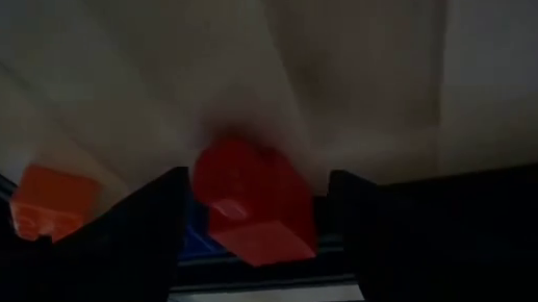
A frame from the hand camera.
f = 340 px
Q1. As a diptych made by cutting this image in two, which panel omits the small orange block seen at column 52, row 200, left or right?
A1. right

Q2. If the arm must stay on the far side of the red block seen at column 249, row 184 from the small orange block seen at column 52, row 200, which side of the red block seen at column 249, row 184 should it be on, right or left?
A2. right

